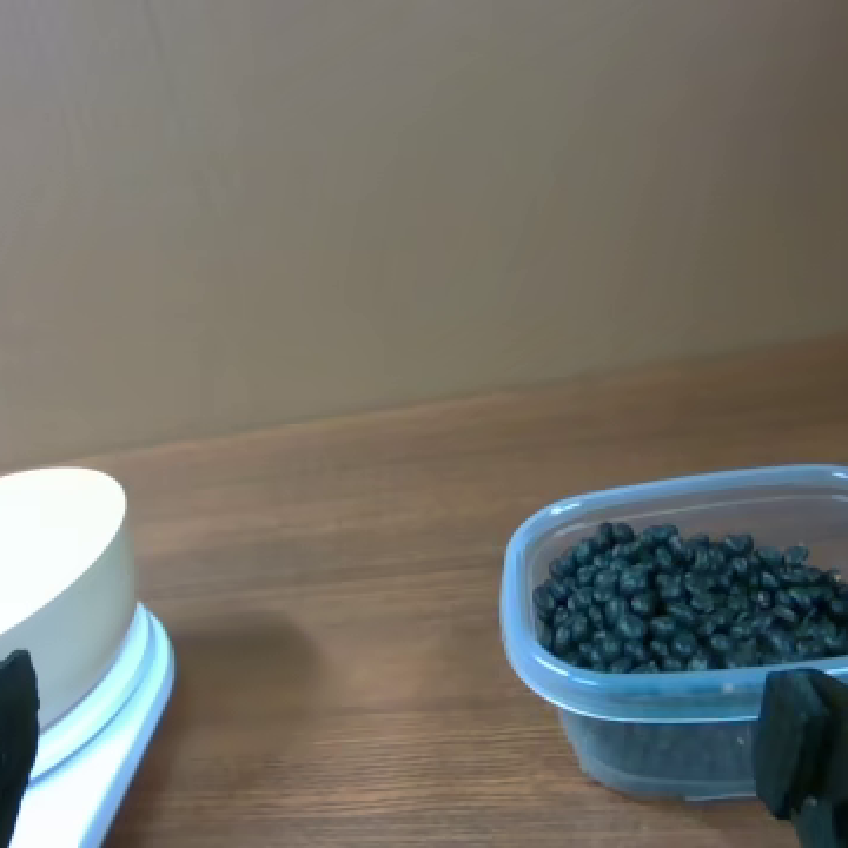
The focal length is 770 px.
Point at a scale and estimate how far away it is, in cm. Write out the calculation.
Position in the image: (95, 743)
Endpoints: (62, 719), (140, 756)
Size in the image = sqrt((140 - 62)^2 + (756 - 719)^2) = 86 px
Real size: about 3.7 cm
Depth = focal length * real size / size in the image = 770 * 3.7 / 86 = 33.1 cm
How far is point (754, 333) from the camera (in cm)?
59.3
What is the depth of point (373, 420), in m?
0.63
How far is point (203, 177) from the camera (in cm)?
57.9
